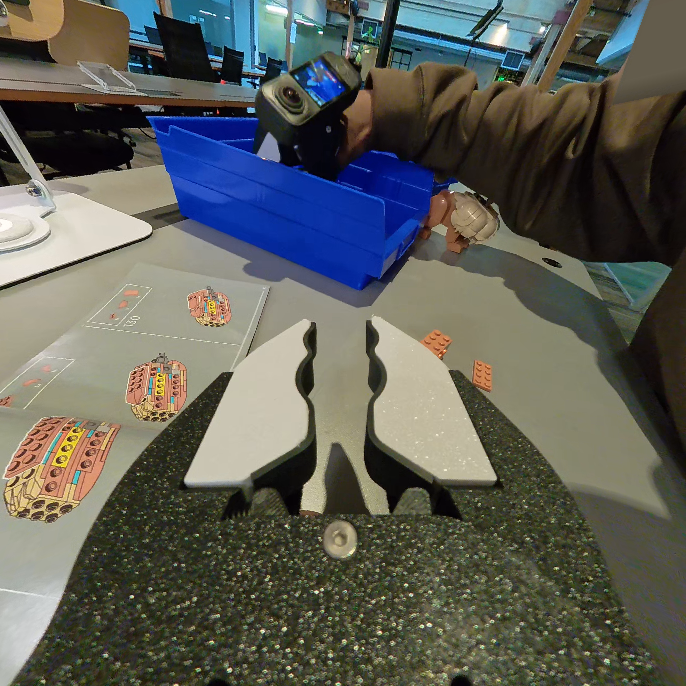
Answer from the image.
### From the camera, how far is the spot at 526,200 in metres? No need to be exact. Answer in JSON.
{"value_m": 0.35}

### Distance between the blue bin near 297,219 and the spot at 671,181 please
[metres] No need to be exact. Answer in JSON.
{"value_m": 0.37}

### Which one is more in the foreground, the open instruction booklet near 122,356 or the blue bin near 297,219? Answer in JSON.
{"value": "open instruction booklet"}

### the depth at the white base plate near 74,234 in metres? No need to be exact. Answer in JSON.
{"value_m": 0.30}

